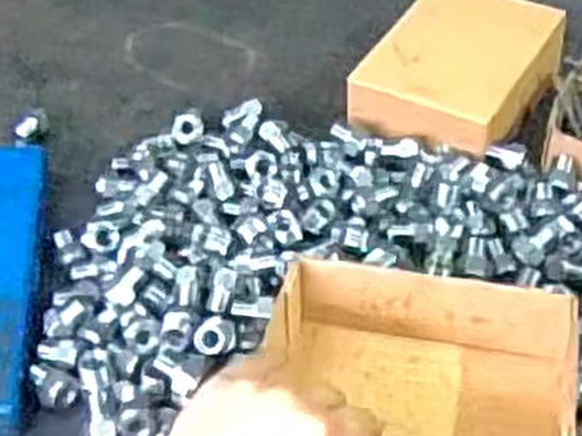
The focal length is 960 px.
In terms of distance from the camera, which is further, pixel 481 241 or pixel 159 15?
pixel 159 15

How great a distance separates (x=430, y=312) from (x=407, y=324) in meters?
0.015

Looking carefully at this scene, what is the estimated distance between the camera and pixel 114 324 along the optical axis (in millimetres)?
602

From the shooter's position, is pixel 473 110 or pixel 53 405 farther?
pixel 473 110

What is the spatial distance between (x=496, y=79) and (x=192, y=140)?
23.9cm

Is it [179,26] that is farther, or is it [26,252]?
[179,26]

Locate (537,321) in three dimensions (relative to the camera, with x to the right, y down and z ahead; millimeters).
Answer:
(137, 58, 528)

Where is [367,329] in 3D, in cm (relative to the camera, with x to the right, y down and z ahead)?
(4.4, 6.3, 54.4)

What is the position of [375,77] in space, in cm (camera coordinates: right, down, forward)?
(6.5, -10.9, 74.4)

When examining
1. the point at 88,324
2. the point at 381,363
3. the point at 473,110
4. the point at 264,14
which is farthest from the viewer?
the point at 264,14

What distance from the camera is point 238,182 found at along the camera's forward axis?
2.320ft

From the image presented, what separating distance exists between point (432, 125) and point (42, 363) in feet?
1.102

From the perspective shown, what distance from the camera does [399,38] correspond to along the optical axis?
772mm

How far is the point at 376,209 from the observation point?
0.681 m

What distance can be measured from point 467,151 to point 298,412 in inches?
14.63

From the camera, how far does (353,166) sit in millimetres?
708

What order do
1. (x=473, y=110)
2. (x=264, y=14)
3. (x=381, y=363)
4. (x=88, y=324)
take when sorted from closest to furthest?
(x=381, y=363) → (x=88, y=324) → (x=473, y=110) → (x=264, y=14)

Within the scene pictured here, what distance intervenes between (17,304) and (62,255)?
0.054 meters

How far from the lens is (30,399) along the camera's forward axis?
56.4cm

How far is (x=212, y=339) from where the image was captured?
1.877ft

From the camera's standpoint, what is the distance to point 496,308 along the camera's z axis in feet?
1.745

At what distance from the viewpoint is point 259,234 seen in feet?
2.103

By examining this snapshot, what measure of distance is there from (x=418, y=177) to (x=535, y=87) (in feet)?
0.509
